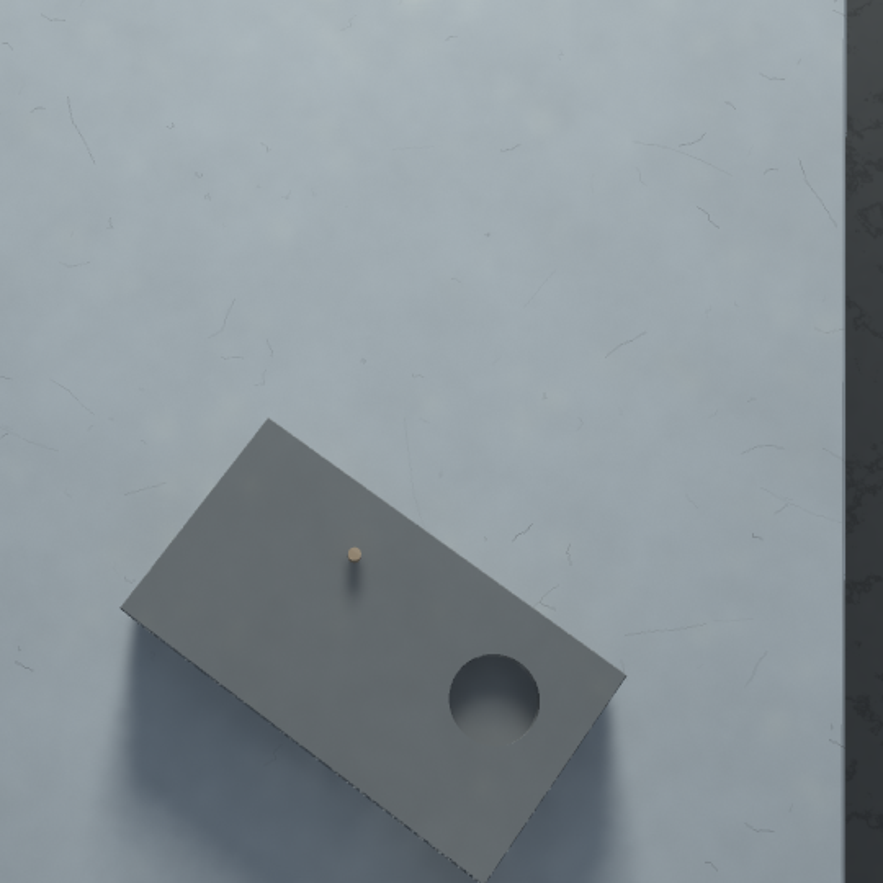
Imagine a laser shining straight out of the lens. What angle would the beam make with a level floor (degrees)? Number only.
75

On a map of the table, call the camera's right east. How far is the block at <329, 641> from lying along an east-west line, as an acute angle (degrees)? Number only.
35

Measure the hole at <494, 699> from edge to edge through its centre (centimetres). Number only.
3.7

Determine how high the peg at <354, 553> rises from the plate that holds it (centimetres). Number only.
0.7

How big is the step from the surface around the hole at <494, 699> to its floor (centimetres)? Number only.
0.9

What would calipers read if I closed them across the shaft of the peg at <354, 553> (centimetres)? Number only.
0.5

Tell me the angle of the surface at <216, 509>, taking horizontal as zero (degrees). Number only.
0

